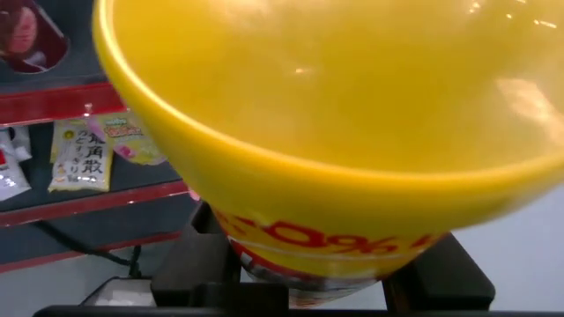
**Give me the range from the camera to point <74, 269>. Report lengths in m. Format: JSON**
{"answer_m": 1.076}

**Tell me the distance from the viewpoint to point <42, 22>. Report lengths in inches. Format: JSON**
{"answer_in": 11.6}

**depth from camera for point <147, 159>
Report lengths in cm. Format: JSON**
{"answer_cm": 70.0}

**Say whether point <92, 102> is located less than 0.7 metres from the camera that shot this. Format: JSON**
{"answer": true}

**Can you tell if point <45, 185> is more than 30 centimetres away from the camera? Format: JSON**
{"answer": true}

